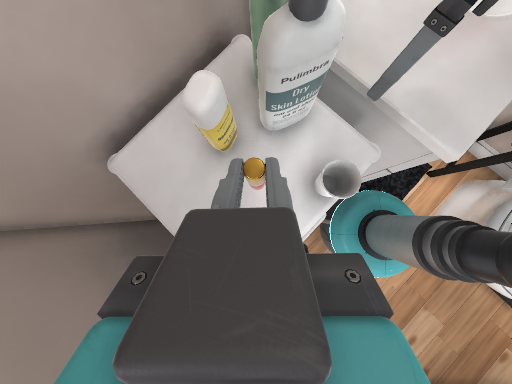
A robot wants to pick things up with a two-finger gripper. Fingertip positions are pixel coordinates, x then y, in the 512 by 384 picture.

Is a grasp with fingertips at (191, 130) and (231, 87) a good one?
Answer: Yes

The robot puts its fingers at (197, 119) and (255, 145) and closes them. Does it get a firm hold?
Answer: No

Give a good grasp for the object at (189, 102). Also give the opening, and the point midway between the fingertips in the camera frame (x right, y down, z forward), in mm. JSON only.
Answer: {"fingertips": [[182, 92], [237, 118]], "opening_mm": 78, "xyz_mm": [-56, -104, 218]}

